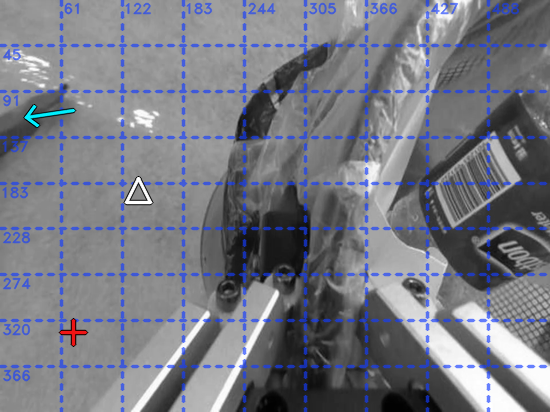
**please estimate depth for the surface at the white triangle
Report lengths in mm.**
Around 435mm

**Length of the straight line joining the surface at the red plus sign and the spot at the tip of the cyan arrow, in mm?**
Around 227mm

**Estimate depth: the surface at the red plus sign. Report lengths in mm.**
Around 352mm

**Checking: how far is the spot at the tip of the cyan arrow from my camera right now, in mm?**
Around 378mm

